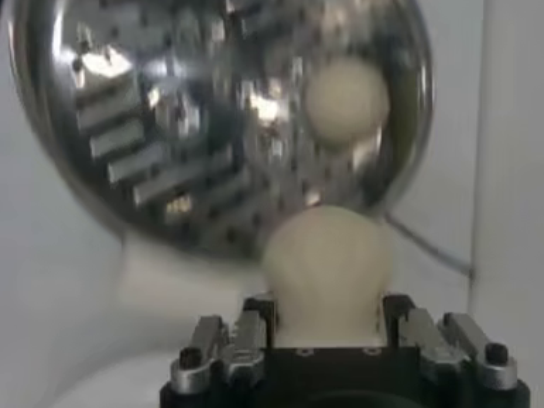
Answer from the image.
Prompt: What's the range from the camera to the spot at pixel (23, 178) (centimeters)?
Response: 47.4

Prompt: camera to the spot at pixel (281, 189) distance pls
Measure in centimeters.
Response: 39.0

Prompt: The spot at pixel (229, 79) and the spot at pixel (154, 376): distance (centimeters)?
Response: 29.0

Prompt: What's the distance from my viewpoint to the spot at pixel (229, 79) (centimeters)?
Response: 39.0

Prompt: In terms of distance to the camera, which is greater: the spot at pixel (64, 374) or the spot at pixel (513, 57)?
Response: spot at pixel (513, 57)

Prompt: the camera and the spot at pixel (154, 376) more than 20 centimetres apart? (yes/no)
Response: Yes.

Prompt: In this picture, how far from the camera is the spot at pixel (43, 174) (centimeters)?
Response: 47.9

